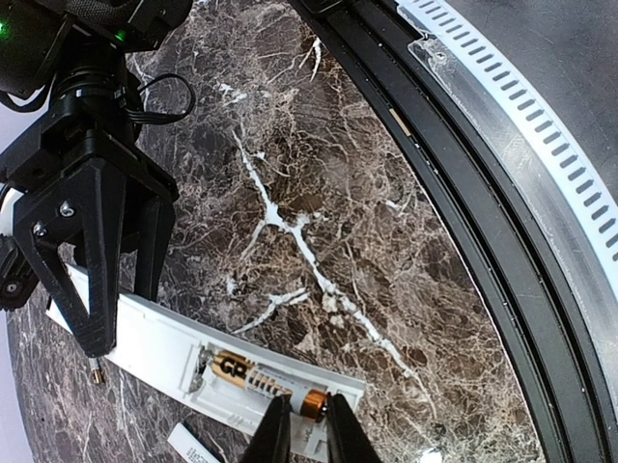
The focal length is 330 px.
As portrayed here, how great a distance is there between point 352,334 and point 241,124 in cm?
21.1

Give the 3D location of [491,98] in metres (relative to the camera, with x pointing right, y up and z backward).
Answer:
(0.147, 0.104, -0.214)

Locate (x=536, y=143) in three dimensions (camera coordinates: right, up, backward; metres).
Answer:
(0.172, 0.066, -0.194)

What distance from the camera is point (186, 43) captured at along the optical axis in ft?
1.235

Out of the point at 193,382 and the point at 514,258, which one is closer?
the point at 193,382

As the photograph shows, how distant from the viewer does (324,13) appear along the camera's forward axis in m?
0.292

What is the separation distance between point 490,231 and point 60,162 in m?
0.249

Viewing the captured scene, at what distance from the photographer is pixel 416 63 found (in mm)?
245

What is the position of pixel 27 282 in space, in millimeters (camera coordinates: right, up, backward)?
(-176, -32, -161)

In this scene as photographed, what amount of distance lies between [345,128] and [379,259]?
10.9 cm

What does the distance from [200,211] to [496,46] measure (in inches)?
12.00

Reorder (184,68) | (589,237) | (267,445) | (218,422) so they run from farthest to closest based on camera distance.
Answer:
(184,68) → (218,422) → (589,237) → (267,445)

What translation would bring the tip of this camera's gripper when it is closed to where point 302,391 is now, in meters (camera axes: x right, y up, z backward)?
(-0.002, 0.005, -0.002)

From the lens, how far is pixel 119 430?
28.1 centimetres

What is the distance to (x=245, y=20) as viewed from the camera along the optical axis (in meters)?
0.341

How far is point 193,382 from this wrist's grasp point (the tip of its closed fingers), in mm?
45

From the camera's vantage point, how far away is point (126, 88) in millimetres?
166

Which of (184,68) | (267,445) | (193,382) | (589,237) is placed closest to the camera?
(267,445)

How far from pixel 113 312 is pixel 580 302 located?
10.40 inches

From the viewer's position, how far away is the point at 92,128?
124 mm

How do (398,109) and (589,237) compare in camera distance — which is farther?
(398,109)

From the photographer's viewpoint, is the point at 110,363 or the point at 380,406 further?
the point at 110,363

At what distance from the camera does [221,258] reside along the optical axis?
27.4cm

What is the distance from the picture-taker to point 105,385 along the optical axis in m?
0.300

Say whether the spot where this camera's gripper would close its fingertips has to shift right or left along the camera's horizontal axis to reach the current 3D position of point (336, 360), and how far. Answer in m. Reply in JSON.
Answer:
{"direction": "right", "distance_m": 0.022}

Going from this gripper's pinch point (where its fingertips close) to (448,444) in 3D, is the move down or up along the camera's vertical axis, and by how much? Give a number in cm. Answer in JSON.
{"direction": "down", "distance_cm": 8.8}

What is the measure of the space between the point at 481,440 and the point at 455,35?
0.321 meters
